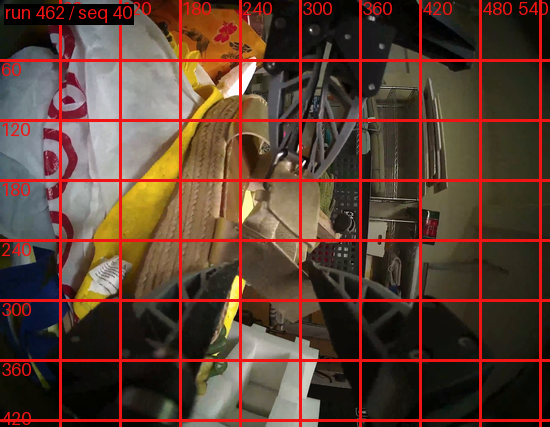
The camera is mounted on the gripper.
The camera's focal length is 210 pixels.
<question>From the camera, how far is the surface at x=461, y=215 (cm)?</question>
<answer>210 cm</answer>
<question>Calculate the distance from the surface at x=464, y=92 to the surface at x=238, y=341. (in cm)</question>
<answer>357 cm</answer>
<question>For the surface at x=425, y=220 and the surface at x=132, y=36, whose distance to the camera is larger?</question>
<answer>the surface at x=425, y=220</answer>
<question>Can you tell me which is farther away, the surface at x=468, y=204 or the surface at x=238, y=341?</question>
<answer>the surface at x=468, y=204</answer>
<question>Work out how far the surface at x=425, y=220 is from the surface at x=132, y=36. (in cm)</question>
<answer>234 cm</answer>
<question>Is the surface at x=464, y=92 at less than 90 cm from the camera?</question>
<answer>no</answer>
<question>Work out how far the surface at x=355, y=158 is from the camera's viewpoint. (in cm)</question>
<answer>77 cm</answer>
